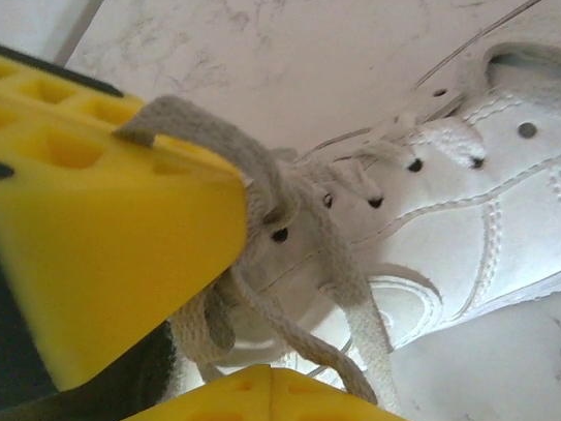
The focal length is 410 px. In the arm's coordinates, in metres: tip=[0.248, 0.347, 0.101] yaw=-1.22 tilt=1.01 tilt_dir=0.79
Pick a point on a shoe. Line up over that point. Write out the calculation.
Shoe: at (460, 203)
Where the gripper would land: (271, 389)
Offset right in the picture ~ 0.045 m
Offset up in the picture ~ 0.042 m
Picture right, in the arm's axes = (cos(yaw), sin(yaw)) = (cos(-1.22), sin(-1.22)) = (0.344, -0.939)
Picture up, in the arm's axes = (-sin(yaw), cos(yaw)) = (0.939, 0.344)
Move = offset right * picture right + offset up * picture up = 0.045 * (0.344, -0.939) + 0.042 * (0.939, 0.344) = (0.055, -0.028) m
Target = tip + move = (0.248, 0.347) + (0.055, -0.028) = (0.303, 0.319) m
Distance to move = sqrt(0.055**2 + (-0.028)**2) = 0.062 m
Lined up before moving (within 0.02 m)? 0.062 >= 0.02, so no
